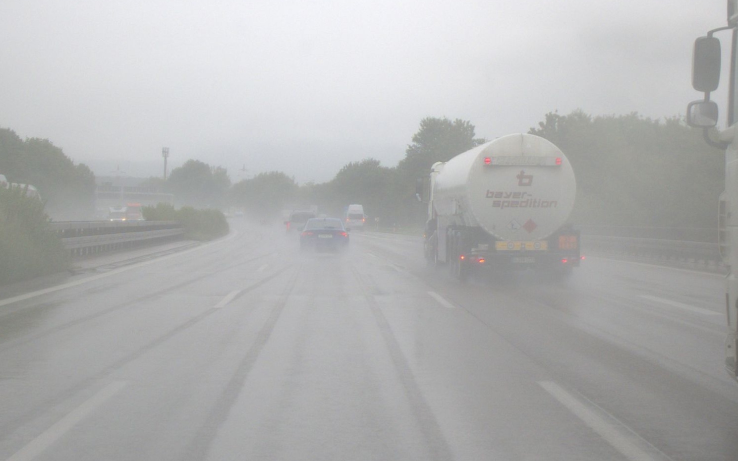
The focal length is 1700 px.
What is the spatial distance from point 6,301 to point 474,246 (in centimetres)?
998

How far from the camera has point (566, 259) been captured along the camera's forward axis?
35.9 meters

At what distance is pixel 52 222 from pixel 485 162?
10991 millimetres

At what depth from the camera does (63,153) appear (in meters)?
36.2

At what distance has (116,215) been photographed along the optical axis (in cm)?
3628

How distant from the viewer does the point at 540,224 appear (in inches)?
1415

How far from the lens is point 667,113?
3570 centimetres

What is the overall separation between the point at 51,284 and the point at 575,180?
37.1 ft

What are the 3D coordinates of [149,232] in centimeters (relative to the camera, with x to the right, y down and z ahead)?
(-470, 5, 3644)

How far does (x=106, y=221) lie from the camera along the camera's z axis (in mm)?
36237

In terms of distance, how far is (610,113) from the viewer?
35.7 m

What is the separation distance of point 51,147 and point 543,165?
10480 mm

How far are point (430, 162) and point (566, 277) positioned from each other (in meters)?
3.75

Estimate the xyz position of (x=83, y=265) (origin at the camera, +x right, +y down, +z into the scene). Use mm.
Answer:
(-6103, 756, 36210)

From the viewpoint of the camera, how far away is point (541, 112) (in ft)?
118

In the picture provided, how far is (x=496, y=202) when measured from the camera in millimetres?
35960

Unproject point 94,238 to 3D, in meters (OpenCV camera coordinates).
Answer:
(-5.87, 0.16, 36.28)

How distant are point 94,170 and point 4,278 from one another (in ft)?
15.7
